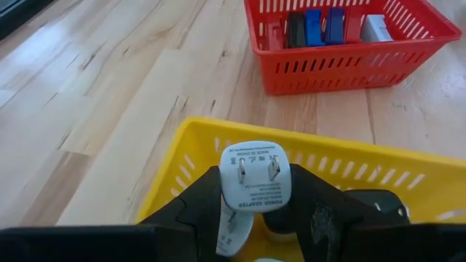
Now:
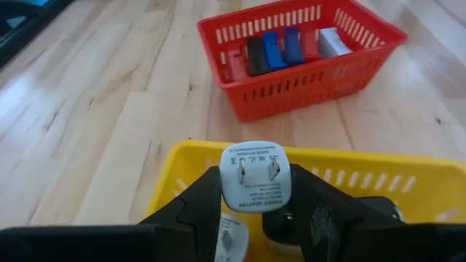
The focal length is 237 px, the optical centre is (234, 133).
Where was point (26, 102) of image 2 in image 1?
[67, 41]
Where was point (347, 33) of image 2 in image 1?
[395, 22]
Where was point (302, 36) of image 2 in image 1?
[347, 18]
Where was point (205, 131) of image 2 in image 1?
[230, 99]
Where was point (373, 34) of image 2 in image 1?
[423, 27]
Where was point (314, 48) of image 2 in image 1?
[357, 33]
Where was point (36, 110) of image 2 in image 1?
[74, 51]
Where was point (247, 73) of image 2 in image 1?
[283, 46]
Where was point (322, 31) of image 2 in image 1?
[368, 17]
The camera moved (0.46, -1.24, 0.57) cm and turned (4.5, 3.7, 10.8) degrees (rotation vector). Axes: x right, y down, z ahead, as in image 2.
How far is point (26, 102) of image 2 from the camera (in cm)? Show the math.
Same point in image 1: (67, 41)
Lens distortion: small
With the camera's turn undone = (67, 41) rotated by (-4.5, -3.7, -10.8) degrees = (34, 93)
Parallax in y = 93 − 102 = -9 px, too small to triangulate
Estimated depth ≈ 28.5 cm
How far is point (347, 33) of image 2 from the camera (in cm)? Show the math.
Same point in image 1: (395, 22)
Lens distortion: small
With the camera's turn undone = (395, 22) rotated by (-4.5, -3.7, -10.8) degrees = (349, 23)
Parallax in y = 23 − 33 = -10 px
Pixels from centre = 23 − 133 = -110 px
Depth = (focal length × move down − pixels from centre × move ahead) ÷ parallax = (237 × (-1.24) − (-110) × 0.57) ÷ (-10) = (-293.88 − (-62.7)) ÷ (-10) = -231.18 ÷ (-10) = 23.1 cm
